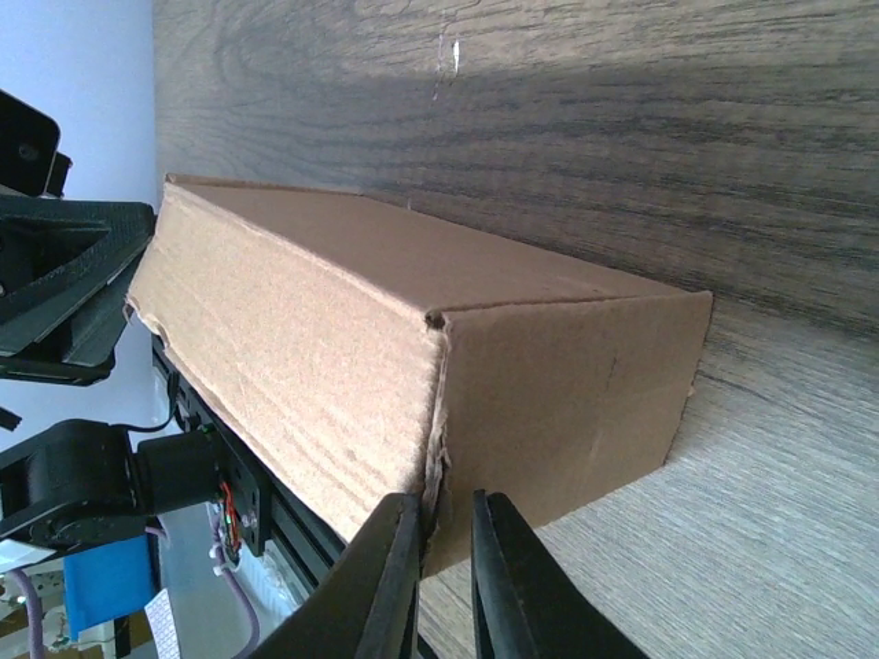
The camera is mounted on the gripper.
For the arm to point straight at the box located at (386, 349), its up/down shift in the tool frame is 2.8 centimetres up.
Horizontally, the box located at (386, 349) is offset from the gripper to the left.
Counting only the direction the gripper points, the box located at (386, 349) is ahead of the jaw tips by 1.2 centimetres.
